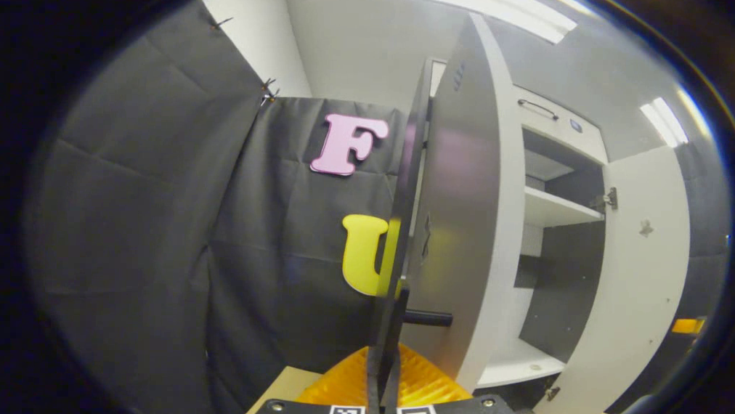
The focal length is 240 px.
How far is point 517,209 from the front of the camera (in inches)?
3.66

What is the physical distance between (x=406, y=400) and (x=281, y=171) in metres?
0.509

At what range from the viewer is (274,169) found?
493mm

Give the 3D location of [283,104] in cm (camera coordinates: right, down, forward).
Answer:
(-22.8, -31.8, 54.7)

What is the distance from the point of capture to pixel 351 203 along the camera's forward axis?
18.31 inches

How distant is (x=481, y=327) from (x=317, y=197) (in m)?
0.427

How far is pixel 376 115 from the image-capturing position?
528 mm

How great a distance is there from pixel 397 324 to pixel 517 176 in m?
0.106

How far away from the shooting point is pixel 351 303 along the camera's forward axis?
1.297 feet

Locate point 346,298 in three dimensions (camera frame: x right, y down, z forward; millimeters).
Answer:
(-41, 192, 399)

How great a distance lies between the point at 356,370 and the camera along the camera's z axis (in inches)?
3.70

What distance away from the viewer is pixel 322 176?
486 mm

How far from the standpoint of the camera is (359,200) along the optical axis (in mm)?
466

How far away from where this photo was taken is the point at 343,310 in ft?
1.288

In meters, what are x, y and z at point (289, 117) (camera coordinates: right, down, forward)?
(-0.200, -0.264, 0.533)

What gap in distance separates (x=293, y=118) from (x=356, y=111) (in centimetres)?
15.9
